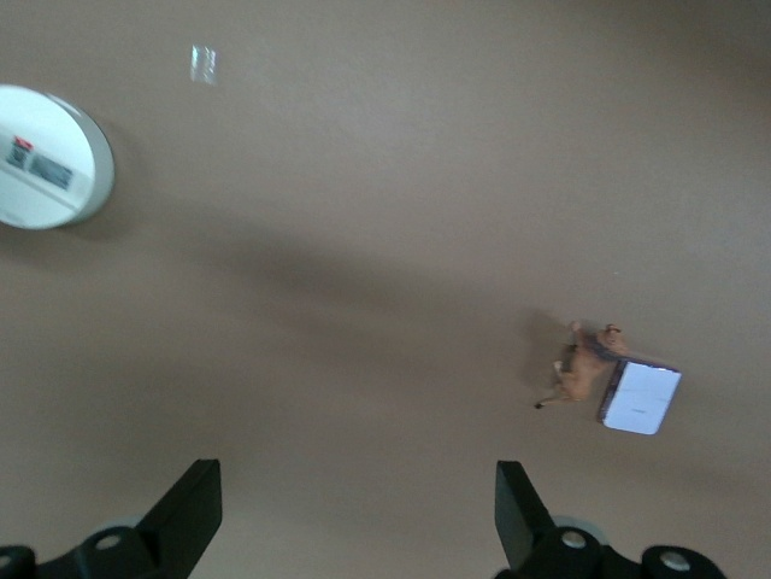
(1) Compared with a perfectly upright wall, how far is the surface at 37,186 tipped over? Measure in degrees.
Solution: Approx. 82 deg.
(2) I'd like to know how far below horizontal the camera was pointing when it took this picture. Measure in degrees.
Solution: Approx. 75 deg.
